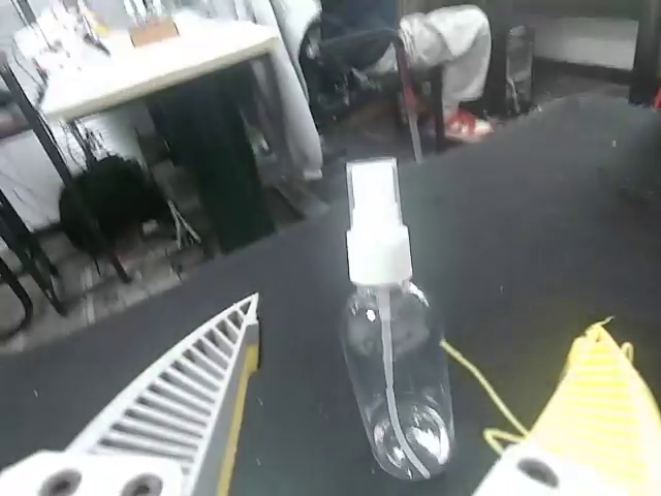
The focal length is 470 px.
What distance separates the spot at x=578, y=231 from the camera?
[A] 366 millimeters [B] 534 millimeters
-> [A] 366 millimeters
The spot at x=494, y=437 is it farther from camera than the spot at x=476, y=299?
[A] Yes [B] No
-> [B] No
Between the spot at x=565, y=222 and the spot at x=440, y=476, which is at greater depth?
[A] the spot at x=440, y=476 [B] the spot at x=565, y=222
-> [B] the spot at x=565, y=222
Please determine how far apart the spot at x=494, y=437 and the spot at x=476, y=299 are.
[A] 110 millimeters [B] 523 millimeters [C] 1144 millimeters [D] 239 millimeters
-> [A] 110 millimeters
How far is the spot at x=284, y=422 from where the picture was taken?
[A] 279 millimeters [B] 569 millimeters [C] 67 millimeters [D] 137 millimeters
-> [A] 279 millimeters
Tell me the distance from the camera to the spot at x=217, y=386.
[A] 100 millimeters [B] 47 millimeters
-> [A] 100 millimeters
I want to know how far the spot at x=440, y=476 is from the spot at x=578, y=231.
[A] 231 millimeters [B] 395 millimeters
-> [A] 231 millimeters
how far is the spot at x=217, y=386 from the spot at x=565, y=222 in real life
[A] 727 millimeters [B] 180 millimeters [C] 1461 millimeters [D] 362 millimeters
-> [D] 362 millimeters
